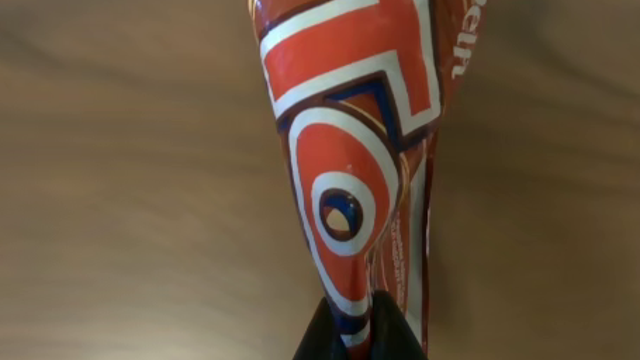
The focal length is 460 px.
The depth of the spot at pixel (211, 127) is 7.9 inches.
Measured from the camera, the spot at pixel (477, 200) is 8.1 inches away.
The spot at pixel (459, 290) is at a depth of 8.0 inches.
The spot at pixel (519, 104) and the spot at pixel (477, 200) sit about 2.0 inches from each other.
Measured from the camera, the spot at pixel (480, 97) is 8.1 inches away.
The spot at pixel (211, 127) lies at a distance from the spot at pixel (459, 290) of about 5.2 inches.
